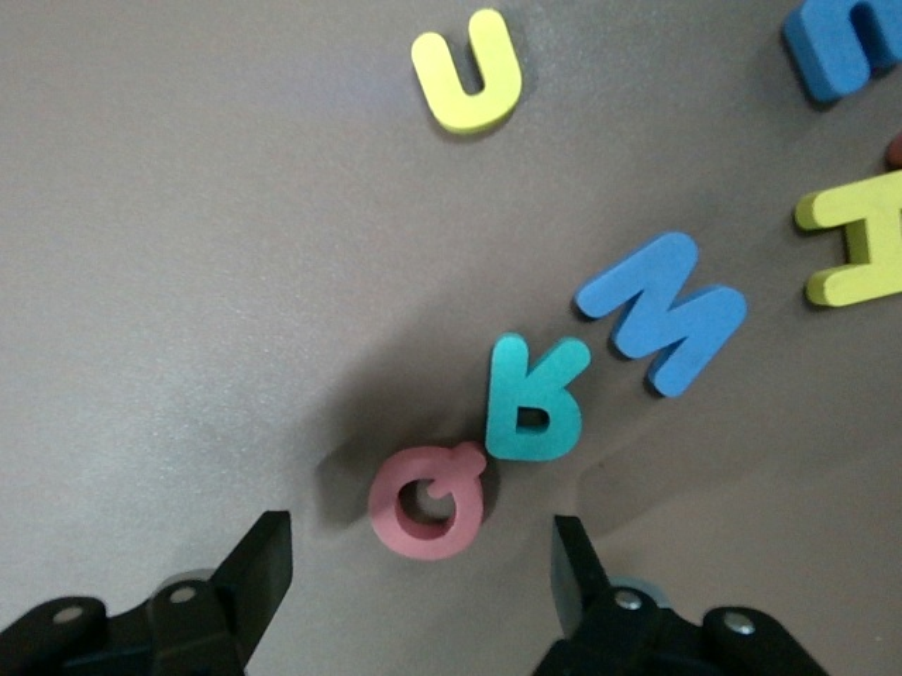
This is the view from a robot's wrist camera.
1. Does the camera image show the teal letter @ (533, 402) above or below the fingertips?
Above.
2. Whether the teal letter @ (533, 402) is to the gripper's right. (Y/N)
Y.
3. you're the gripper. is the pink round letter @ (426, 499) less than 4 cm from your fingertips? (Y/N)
Y.
